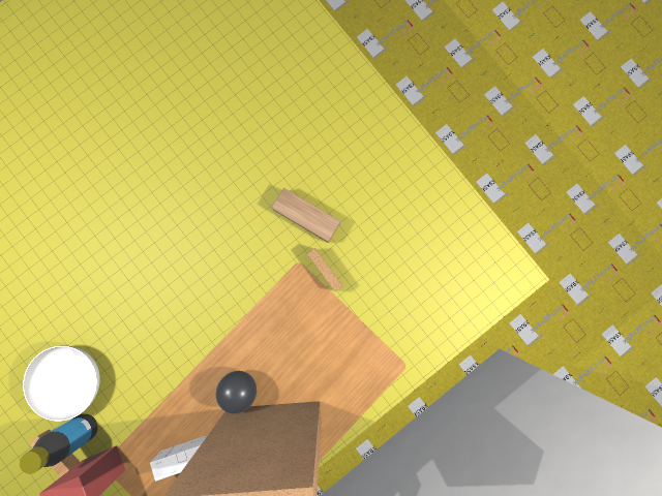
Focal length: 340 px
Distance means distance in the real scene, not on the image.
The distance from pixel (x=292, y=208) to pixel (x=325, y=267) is 11.2 cm.
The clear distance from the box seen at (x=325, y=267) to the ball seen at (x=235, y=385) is 19.2 cm.
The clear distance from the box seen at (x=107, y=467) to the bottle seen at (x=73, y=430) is 2.5 cm.
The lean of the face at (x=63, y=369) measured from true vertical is 90 deg.
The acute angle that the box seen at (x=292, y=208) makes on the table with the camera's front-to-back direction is 60 deg.
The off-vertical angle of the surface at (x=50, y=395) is 52 deg.
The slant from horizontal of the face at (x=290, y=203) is 0 deg.
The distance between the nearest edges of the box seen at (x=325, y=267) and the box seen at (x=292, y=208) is 2.0 cm.
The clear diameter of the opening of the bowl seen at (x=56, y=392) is 11.6 cm.
